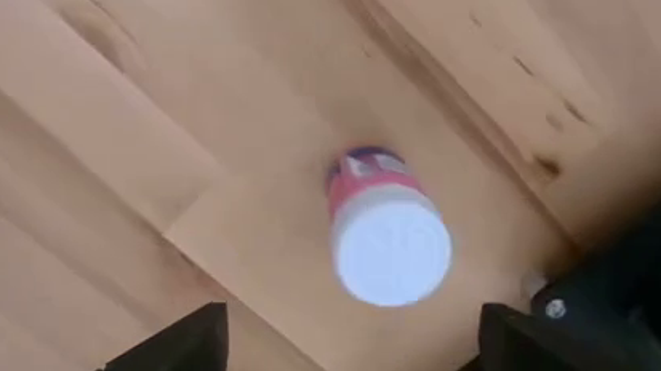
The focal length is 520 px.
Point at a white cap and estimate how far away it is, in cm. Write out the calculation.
Location: (391, 237)
Endpoints: (392, 184), (392, 306)
Apparent size = 306 - 184 = 122 px
True size ≈ 4.0 cm
Depth = focal length * true size / apparent size = 520 * 4.0 / 122 = 17.0 cm
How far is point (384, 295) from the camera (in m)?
0.17
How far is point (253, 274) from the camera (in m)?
0.26
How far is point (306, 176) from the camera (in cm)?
23.6
